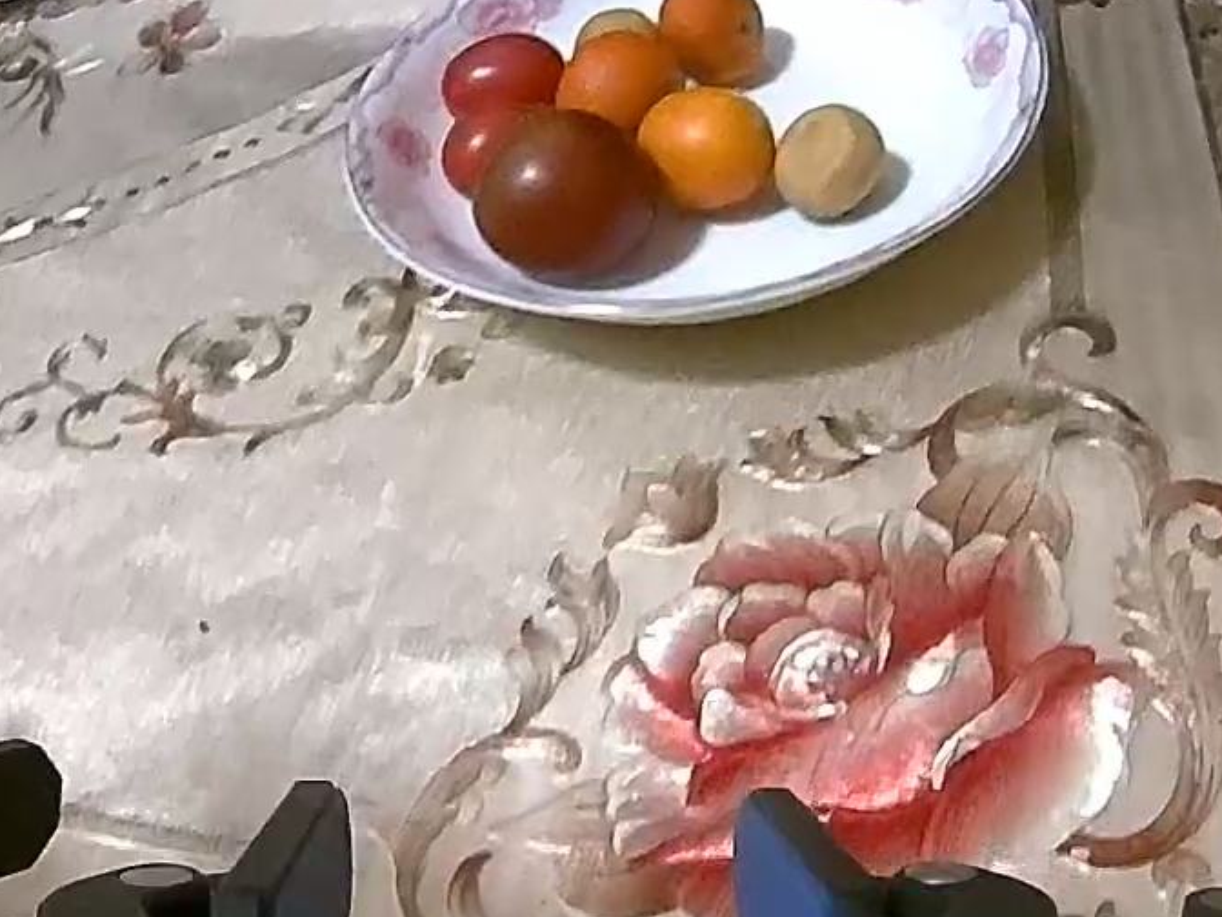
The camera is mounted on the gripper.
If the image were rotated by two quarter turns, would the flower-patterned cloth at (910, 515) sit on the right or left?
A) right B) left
B
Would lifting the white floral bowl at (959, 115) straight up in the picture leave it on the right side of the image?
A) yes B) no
A
